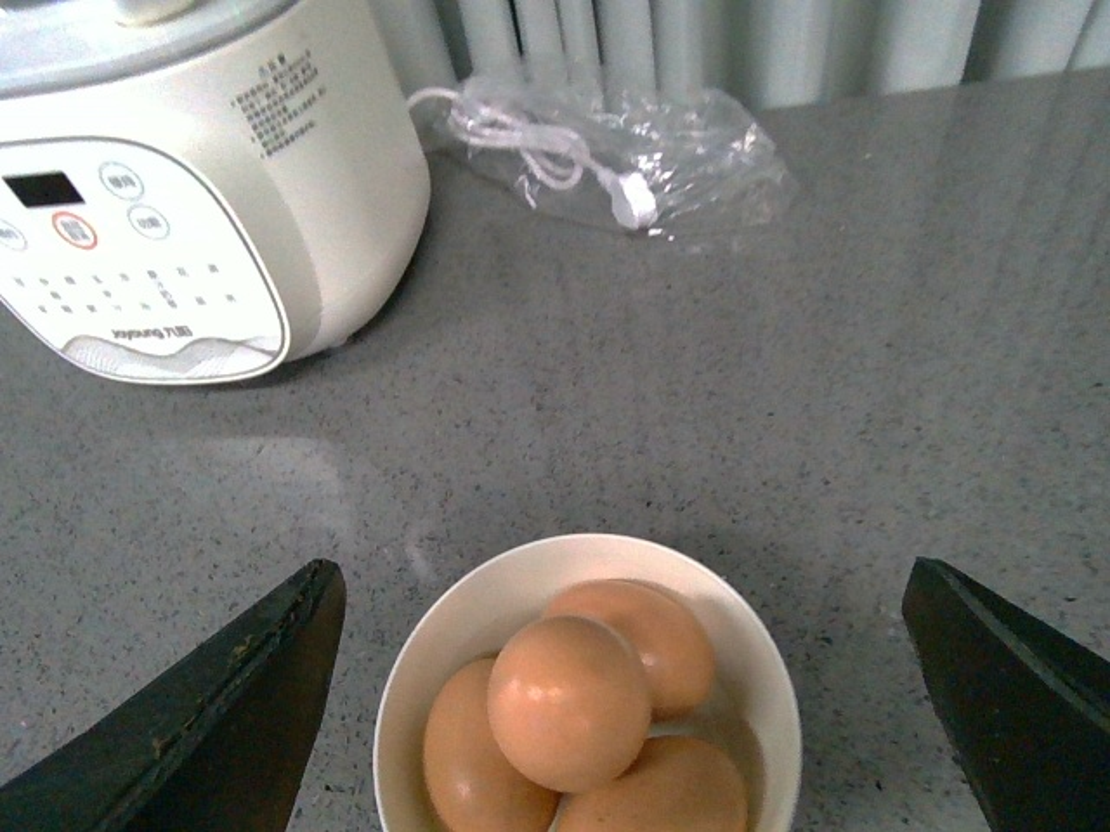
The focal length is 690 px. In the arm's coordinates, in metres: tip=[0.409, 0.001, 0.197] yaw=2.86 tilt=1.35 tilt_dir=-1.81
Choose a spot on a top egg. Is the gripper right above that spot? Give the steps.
Top egg: at (566, 699)
Going straight down, the gripper lands at: (665, 818)
Offset right in the image ≈ -0.019 m
Offset up in the image ≈ 0.014 m
Image right, in the arm's axes = (cos(yaw), sin(yaw)) = (cos(2.86), sin(2.86)) = (-0.961, 0.278)
Image up, in the arm's axes = (-sin(yaw), cos(yaw)) = (-0.278, -0.961)
Move = offset right × image right + offset up × image up = -0.019 × (-0.961, 0.278) + 0.014 × (-0.278, -0.961) = (0.014, -0.019) m
Goal = tip + move = (0.409, 0.001) + (0.014, -0.019) = (0.423, -0.018) m
Distance to move = √(0.014² + (-0.019)²) = 0.024 m
Lined up (within 0.02 m)? 0.024 ≥ 0.02, so no
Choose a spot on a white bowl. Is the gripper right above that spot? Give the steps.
White bowl: at (453, 630)
Going straight down, the gripper lands at: (665, 818)
Offset right in the image ≈ -0.061 m
Offset up in the image ≈ 0.057 m
Image right, in the arm's axes = (cos(yaw), sin(yaw)) = (cos(2.86), sin(2.86)) = (-0.961, 0.278)
Image up, in the arm's axes = (-sin(yaw), cos(yaw)) = (-0.278, -0.961)
Move = offset right × image right + offset up × image up = -0.061 × (-0.961, 0.278) + 0.057 × (-0.278, -0.961) = (0.043, -0.072) m
Goal = tip + move = (0.409, 0.001) + (0.043, -0.072) = (0.452, -0.071) m
Distance to move = √(0.043² + (-0.072)²) = 0.084 m
Lined up (within 0.02 m)? 0.084 ≥ 0.02, so no
